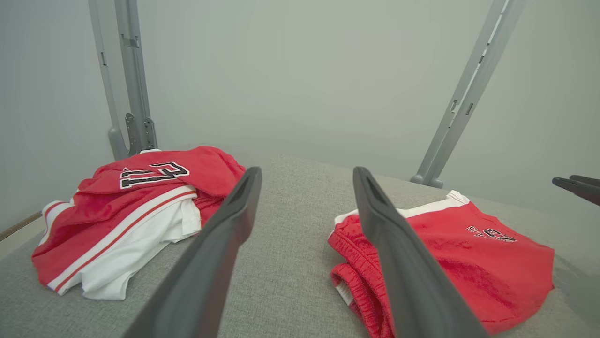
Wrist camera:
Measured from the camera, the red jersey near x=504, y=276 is 21.8 cm away.
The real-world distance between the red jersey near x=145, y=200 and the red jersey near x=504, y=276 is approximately 37.9 cm.
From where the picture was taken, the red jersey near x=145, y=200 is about 24.7 cm away.
